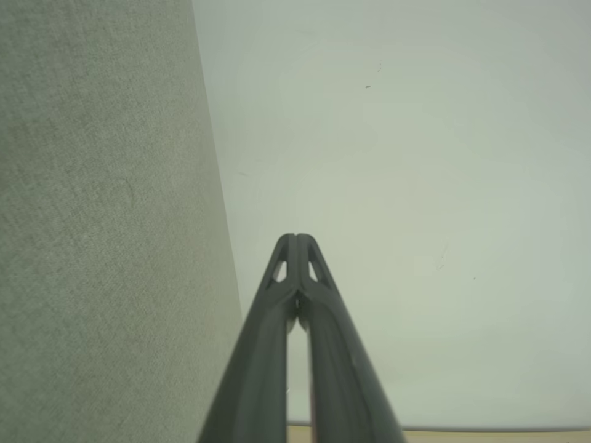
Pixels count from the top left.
Along the camera's viewing axis, the spot at column 571, row 135 is 47.3 cm out.
The nearer to the camera, of the spot at column 307, row 173 and the spot at column 136, row 103, is the spot at column 136, row 103.
The estimated depth of the spot at column 445, row 101 from the camera is 47.0 cm.
The distance of the spot at column 132, row 76 from the spot at column 136, row 103 is about 1.8 cm.
Of the spot at column 169, row 402 and the spot at column 132, row 76, the lower depth value goes to the spot at column 132, row 76.
